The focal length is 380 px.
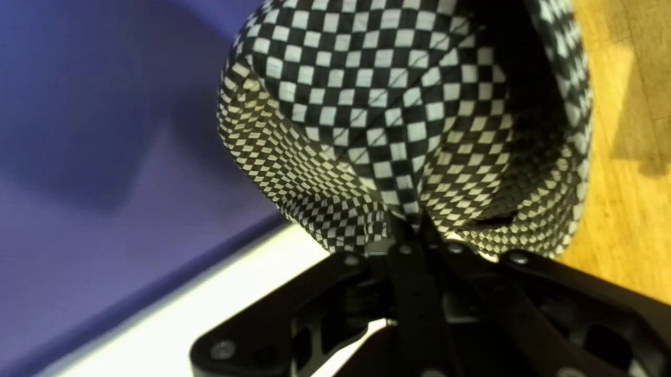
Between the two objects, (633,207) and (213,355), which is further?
(633,207)

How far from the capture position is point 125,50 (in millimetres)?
278

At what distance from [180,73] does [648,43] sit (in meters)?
1.642

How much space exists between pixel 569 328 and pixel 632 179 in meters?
1.730

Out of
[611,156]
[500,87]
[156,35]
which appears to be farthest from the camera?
[611,156]

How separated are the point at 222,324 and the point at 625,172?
5.867 ft

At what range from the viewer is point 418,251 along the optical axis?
5.06 inches

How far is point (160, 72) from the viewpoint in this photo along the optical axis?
0.996ft

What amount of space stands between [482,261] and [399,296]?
0.130 ft

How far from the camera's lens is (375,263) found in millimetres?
129

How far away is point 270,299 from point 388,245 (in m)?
0.052

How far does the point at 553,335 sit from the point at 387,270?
49 millimetres

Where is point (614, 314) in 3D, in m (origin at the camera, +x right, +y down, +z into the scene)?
(0.070, 0.031, 0.097)

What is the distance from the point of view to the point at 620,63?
55.00 inches

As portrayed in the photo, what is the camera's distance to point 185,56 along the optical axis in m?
0.315

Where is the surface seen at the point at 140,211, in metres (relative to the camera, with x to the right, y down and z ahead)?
(-0.177, 0.018, 0.344)

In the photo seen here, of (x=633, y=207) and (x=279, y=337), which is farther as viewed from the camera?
(x=633, y=207)

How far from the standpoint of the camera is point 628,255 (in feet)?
5.054

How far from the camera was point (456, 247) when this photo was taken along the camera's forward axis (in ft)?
0.423

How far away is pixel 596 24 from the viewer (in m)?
1.397

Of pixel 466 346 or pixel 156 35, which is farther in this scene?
pixel 156 35

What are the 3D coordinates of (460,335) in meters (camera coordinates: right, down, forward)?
(0.029, 0.034, 0.092)

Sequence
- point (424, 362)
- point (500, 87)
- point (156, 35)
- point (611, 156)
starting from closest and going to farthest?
1. point (424, 362)
2. point (500, 87)
3. point (156, 35)
4. point (611, 156)
